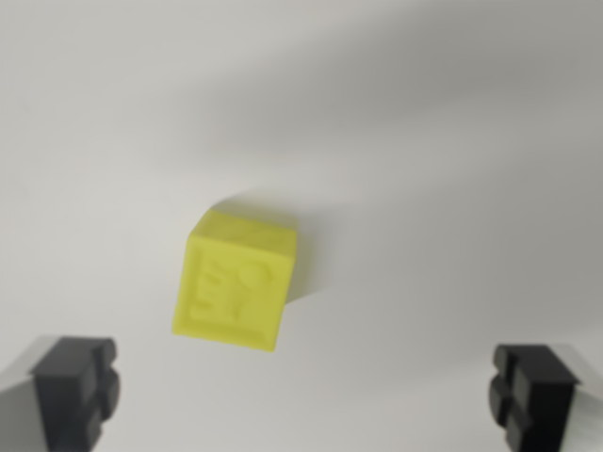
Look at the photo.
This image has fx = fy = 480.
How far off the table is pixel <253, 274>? 4.8 centimeters.
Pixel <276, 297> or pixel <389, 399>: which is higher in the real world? Pixel <276, 297>.
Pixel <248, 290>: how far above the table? 4.9 centimeters.
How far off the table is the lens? 27.4 centimeters.
